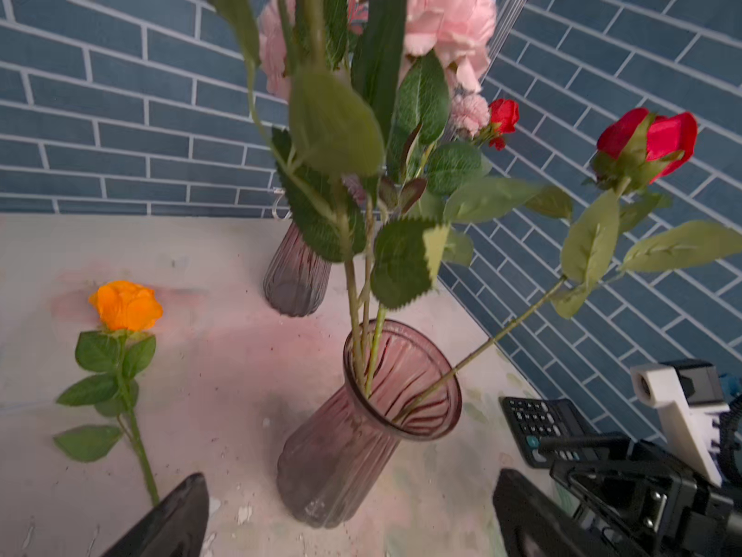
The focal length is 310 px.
Prompt: If this photo were flipped top-to-bottom, on which side of centre would the orange rose located at [126, 304] be: right or left?
A. left
B. right
Response: A.

Prompt: Would shifting the gripper slightly rightward, as seen by the camera, bring it nearer to the vase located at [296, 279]?
A. yes
B. no
Response: B.

Prompt: Using clock directions with 12 straight ahead, is the orange rose located at [126, 304] nearer 3 o'clock or 9 o'clock for someone in front of the camera facing it?
A. 9 o'clock
B. 3 o'clock
Response: B.

